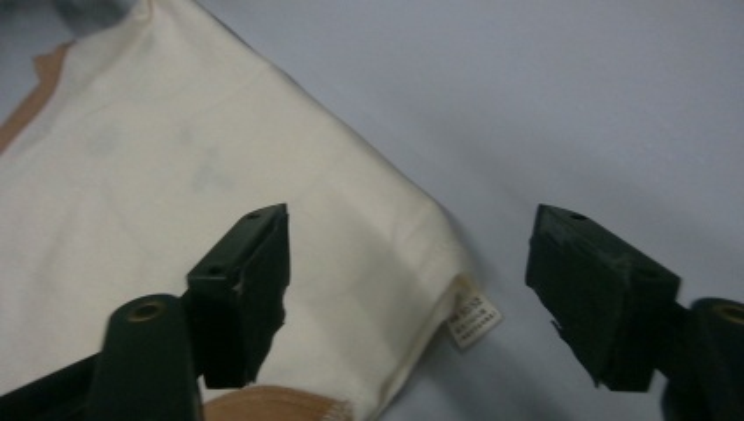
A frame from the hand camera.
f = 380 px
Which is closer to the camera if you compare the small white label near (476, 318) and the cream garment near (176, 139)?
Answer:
The nearer one is the small white label.
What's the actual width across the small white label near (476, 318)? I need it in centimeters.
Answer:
That'd be about 1.2 centimeters.
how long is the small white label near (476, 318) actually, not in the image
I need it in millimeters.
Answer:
I make the small white label near (476, 318) about 18 millimeters.
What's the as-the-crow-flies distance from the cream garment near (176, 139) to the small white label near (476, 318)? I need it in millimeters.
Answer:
About 170 millimeters, straight-line.
